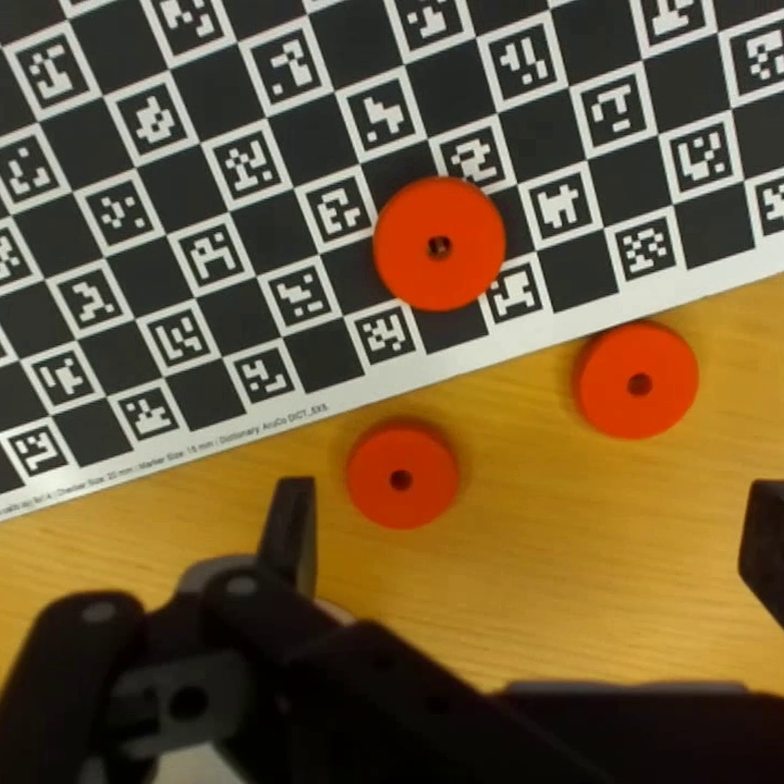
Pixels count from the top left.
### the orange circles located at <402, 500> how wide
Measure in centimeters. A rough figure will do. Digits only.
4

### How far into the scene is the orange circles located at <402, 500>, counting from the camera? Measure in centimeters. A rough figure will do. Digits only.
26

